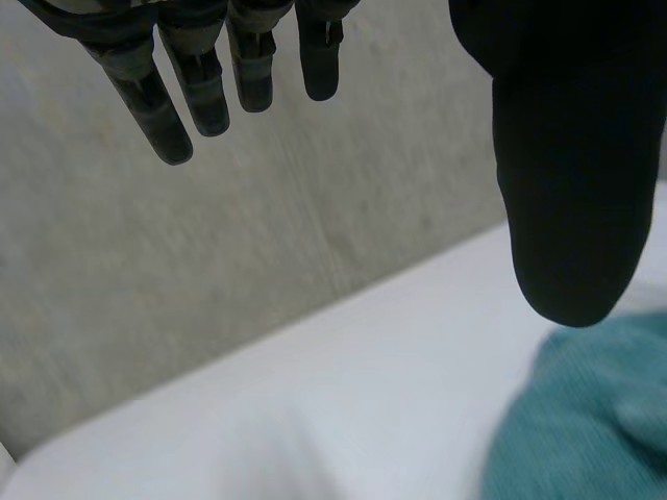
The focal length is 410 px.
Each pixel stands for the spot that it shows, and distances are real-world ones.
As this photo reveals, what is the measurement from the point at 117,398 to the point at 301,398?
35.9 centimetres

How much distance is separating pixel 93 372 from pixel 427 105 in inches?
28.58

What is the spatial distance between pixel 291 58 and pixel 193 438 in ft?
1.81

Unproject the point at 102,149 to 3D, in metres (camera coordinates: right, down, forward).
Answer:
(-0.335, -0.151, 0.587)

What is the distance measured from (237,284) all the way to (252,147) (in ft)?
0.76

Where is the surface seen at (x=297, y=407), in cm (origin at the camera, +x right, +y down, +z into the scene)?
(-4.2, 17.7, 46.7)

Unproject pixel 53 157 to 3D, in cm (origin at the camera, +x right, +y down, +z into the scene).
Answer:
(-39.3, -13.4, 56.8)

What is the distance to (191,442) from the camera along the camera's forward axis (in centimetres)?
46.8

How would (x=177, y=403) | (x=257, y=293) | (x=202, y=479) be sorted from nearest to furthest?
(x=202, y=479) → (x=177, y=403) → (x=257, y=293)

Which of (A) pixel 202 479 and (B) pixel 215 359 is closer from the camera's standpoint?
(A) pixel 202 479

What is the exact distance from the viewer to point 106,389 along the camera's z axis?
65.3 cm

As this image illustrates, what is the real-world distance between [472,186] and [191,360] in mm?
620

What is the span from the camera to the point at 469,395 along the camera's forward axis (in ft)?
1.35

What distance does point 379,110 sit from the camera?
72.0cm

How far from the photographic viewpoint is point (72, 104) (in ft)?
1.85

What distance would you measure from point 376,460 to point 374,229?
466 millimetres

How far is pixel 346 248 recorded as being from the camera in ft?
2.49

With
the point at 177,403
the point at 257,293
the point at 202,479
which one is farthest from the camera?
the point at 257,293

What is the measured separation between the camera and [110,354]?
64.7 cm

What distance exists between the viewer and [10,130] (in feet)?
1.79

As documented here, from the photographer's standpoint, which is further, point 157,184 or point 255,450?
point 157,184

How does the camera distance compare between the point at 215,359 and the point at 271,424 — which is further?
the point at 215,359

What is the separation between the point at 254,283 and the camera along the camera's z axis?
2.327 feet
